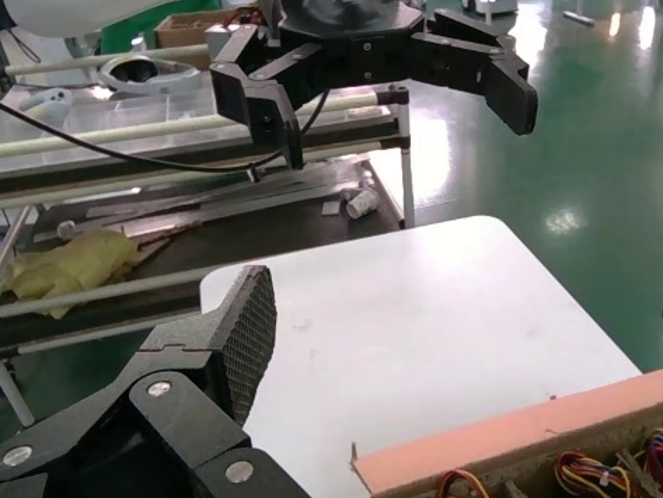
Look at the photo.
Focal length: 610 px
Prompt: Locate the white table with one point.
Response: (417, 327)

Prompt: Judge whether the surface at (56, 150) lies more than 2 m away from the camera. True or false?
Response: false

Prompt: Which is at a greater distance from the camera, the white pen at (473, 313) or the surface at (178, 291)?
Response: I can't find the white pen in this picture.

